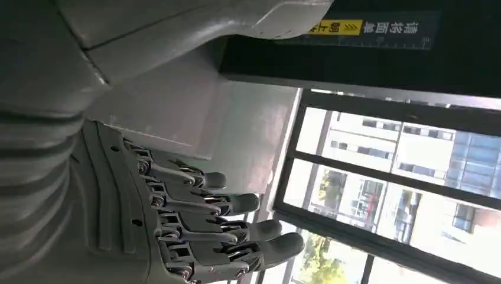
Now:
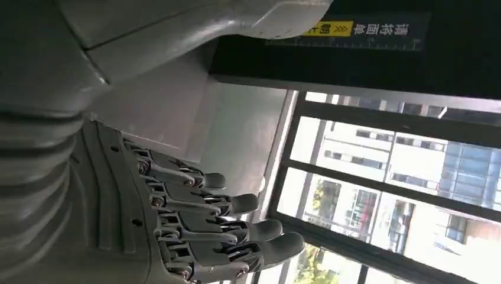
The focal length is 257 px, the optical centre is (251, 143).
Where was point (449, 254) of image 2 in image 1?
[456, 243]
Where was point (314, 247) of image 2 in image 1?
[319, 237]
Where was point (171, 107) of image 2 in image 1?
[183, 108]
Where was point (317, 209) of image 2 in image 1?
[323, 199]
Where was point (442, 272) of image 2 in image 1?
[448, 262]
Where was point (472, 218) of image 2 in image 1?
[479, 207]
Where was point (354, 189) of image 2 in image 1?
[360, 179]
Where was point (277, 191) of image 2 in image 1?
[284, 182]
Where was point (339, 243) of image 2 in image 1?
[345, 233]
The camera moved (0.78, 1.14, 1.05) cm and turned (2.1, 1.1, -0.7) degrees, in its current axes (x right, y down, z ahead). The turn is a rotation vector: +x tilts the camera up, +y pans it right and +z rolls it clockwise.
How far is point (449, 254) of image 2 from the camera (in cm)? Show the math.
In image 1: (456, 243)
Lens distortion: small
Without the rotation = (456, 243) rotated by (-2.1, -1.1, 0.7) degrees = (450, 255)
Disparity in x = 450 - 449 = 1 px, too small to triangulate
Depth by eye ≈ 193.0 cm
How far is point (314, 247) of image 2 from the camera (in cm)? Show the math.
In image 1: (319, 237)
Lens distortion: small
Without the rotation = (319, 237) rotated by (-2.1, -1.1, 0.7) degrees = (313, 248)
Disparity in x = 313 - 314 = -1 px, too small to triangulate
Depth by eye ≈ 227.9 cm
